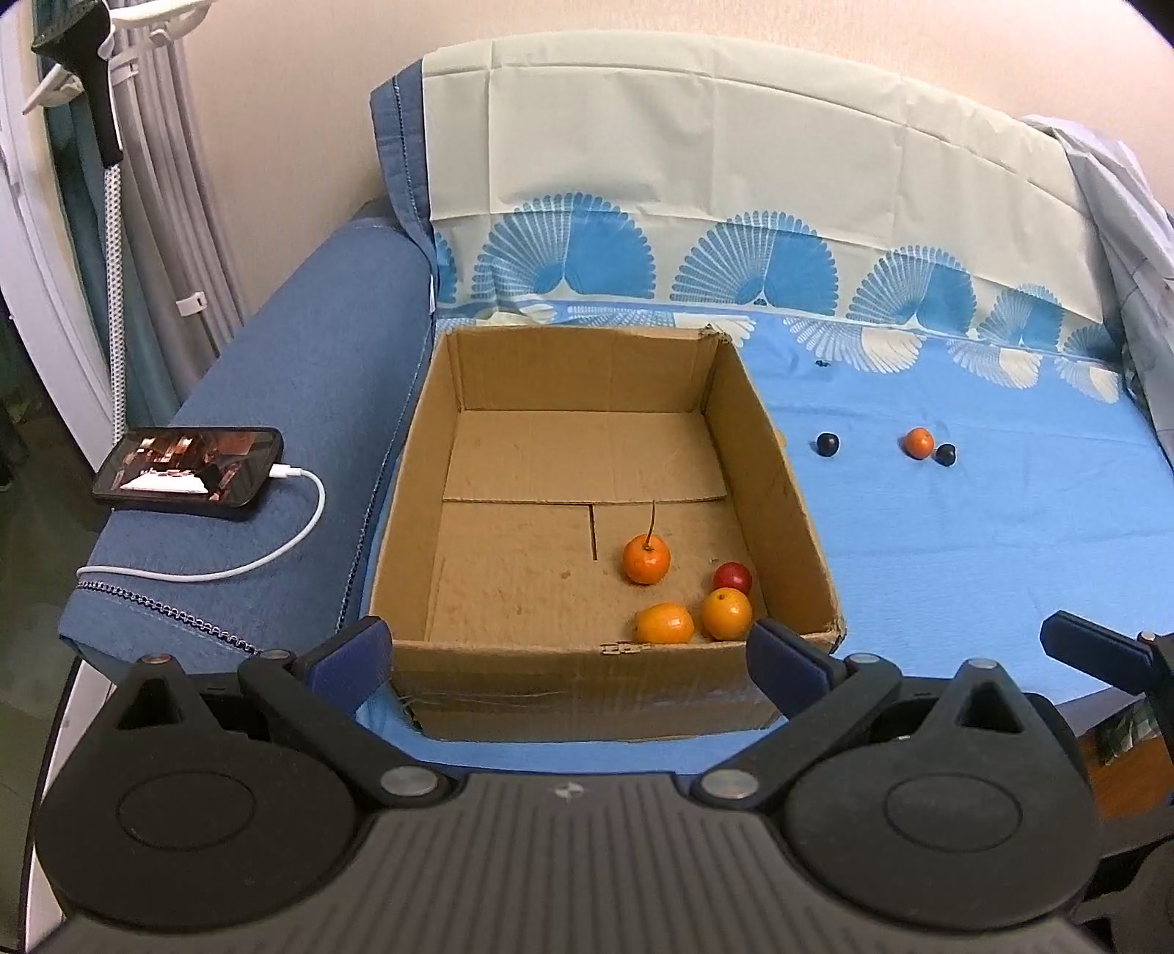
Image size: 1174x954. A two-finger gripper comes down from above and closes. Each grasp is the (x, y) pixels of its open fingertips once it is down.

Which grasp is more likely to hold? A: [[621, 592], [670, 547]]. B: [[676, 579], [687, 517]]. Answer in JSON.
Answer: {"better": "A", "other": "slips"}

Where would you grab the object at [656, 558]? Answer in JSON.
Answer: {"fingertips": [[607, 575], [681, 561]]}

